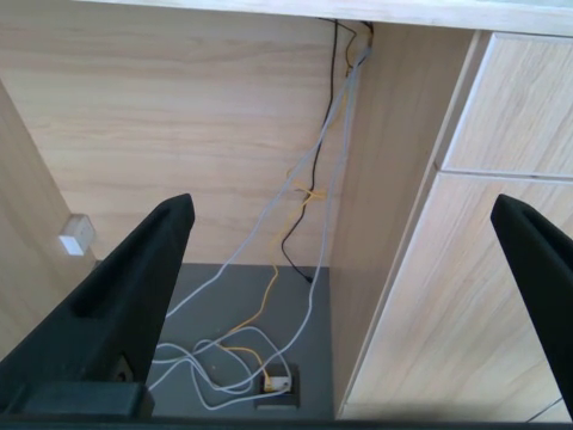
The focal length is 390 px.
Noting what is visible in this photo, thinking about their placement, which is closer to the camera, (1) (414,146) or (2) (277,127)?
(1) (414,146)

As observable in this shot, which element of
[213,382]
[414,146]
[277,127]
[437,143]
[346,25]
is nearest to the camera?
[437,143]

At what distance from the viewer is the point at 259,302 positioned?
1167 mm

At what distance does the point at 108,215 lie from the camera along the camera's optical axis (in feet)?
3.780

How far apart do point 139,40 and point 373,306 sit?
0.662m

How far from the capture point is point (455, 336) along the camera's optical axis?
0.600m

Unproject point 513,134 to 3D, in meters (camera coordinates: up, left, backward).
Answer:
(0.072, -0.203, -0.339)

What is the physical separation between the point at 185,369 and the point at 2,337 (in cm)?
41.0

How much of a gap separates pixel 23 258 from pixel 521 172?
1026 mm

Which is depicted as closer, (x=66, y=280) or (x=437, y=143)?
(x=437, y=143)

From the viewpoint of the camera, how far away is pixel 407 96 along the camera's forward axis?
1.528ft

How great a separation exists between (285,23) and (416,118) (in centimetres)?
42.6

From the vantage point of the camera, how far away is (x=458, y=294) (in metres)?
0.523

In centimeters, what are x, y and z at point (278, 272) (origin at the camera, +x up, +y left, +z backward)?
(-18.2, 2.2, -122.4)

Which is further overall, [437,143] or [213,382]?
[213,382]

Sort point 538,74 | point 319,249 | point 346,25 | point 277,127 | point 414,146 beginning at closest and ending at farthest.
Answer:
point 538,74
point 414,146
point 346,25
point 277,127
point 319,249

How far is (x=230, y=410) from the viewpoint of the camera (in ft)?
3.289

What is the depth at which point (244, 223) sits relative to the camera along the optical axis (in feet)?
3.737

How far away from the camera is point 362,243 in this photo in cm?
71.0

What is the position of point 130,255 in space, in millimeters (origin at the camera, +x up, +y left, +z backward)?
(-10, 38, -101)

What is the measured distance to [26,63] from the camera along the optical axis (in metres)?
0.841

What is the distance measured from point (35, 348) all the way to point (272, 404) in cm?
103.0

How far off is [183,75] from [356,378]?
69.1 cm
